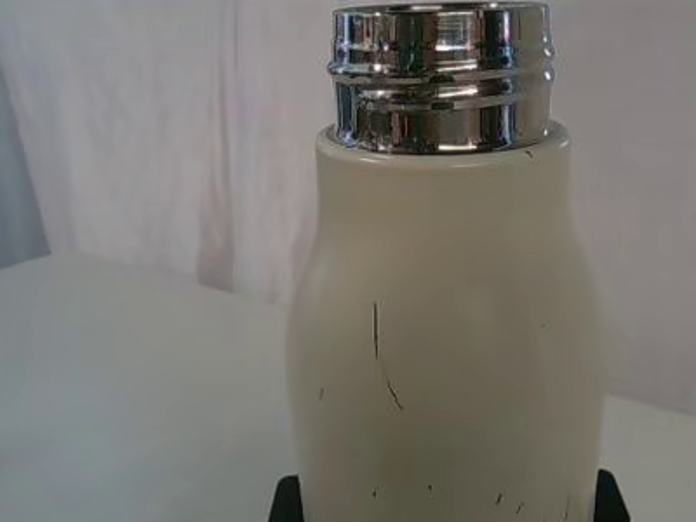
[request] Which is further into the scene, the surface at 641,131 or the thermos near 439,333? Don't guess: give 'skip' if it isn't shown.
[reply] surface at 641,131
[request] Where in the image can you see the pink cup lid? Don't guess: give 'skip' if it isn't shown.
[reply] skip
[request] Distance of the surface at 221,216 relative to the surface at 80,28? Use centimeters. Just the number.
[reply] 27.4
[request] Tell me which of the surface at 47,176 and the surface at 230,260 is more distant from the lens.
[reply] surface at 47,176
